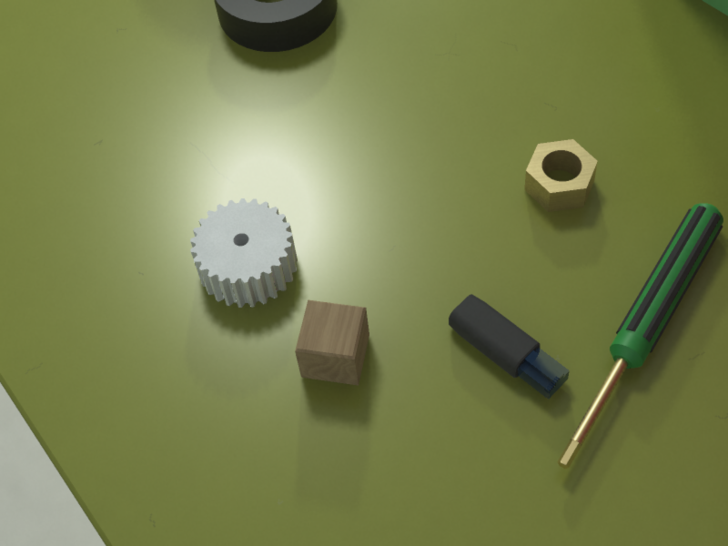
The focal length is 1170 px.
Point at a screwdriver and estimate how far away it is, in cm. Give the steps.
Pixel: (652, 308)
Edges: (619, 325), (654, 346)
Size in pixels = sqrt((654 - 619)^2 + (346 - 325)^2) = 41 px
Physical size: about 1.5 cm
Distance = focal length * physical size / size in pixels = 1170 * 1.5 / 41 = 42.8 cm
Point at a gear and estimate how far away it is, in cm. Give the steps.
Pixel: (244, 252)
Edges: (230, 200), (257, 300)
Size in pixels = sqrt((257 - 230)^2 + (300 - 200)^2) = 104 px
Physical size: about 4.3 cm
Distance = focal length * physical size / size in pixels = 1170 * 4.3 / 104 = 48.4 cm
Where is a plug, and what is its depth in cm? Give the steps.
Pixel: (507, 345)
Edges: (457, 306), (559, 386)
Size in pixels = sqrt((559 - 457)^2 + (386 - 306)^2) = 130 px
Physical size: about 5.0 cm
Distance = focal length * physical size / size in pixels = 1170 * 5.0 / 130 = 45.0 cm
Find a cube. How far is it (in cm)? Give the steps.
Pixel: (332, 342)
Edges: (326, 380), (337, 304)
Size in pixels = sqrt((337 - 326)^2 + (380 - 304)^2) = 77 px
Physical size: about 3.0 cm
Distance = focal length * physical size / size in pixels = 1170 * 3.0 / 77 = 45.6 cm
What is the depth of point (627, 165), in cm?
49.5
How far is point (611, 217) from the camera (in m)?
0.48
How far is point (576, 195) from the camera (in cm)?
47.7
